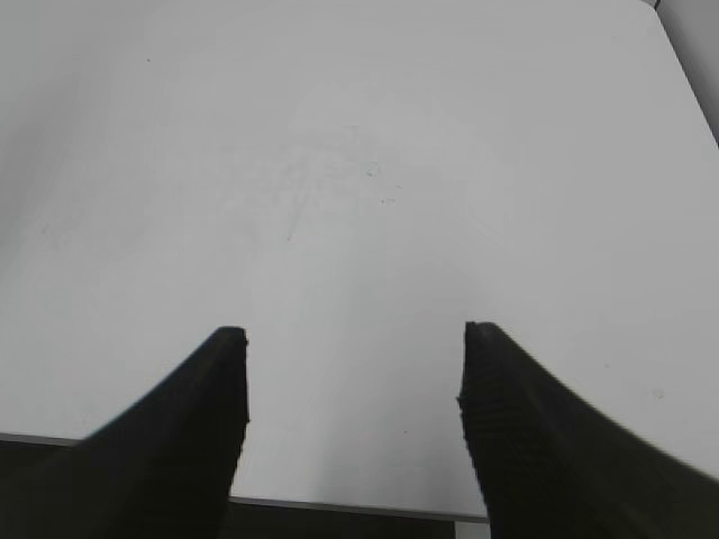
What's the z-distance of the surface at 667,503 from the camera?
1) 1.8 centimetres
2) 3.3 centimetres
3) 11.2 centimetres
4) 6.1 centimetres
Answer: 4)
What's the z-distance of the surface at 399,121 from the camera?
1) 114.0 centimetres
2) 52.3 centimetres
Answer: 2)
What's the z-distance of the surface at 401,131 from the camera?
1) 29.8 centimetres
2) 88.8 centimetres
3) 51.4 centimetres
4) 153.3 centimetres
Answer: 3)
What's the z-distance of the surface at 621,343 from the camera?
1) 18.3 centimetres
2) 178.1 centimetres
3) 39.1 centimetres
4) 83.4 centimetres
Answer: 3)
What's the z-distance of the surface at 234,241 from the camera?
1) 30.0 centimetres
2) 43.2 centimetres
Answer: 2)
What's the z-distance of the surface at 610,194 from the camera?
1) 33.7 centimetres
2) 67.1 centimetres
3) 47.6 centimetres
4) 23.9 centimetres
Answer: 3)
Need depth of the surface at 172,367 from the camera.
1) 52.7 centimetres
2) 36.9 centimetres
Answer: 2)
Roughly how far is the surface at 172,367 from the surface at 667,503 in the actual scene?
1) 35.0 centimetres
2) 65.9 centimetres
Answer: 1)
